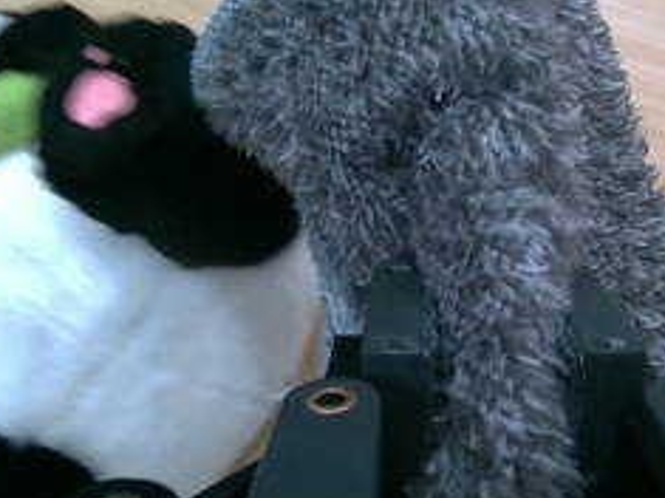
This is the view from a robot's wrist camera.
Operator: Where along the depth axis is the spot at pixel (539, 292), counting from the camera, in millimetres?
Robot: 82 mm
Operator: Give an estimate of the distance between the spot at pixel (457, 275) and the spot at pixel (539, 292). Give it in millimetres.
Robot: 12 mm
Operator: Which has the larger depth value, the spot at pixel (533, 366) or the spot at pixel (363, 168)?
Robot: The spot at pixel (363, 168)
Operator: the depth at the sock at (465, 140), in millimetres?
Robot: 92 mm
Operator: Could you check if the spot at pixel (406, 94) is closer to the camera than 47 mm? (yes/no)
Robot: No
Operator: How far is the spot at pixel (457, 275) from where the picture was taken, in millimetres?
Robot: 87 mm
Operator: Which has the larger depth value, the spot at pixel (298, 454) or the spot at pixel (507, 117)?
Robot: The spot at pixel (507, 117)
Operator: Calculate the distance from the spot at pixel (406, 94) to the sock at (465, 140). Give it in millimetres.
Robot: 12 mm
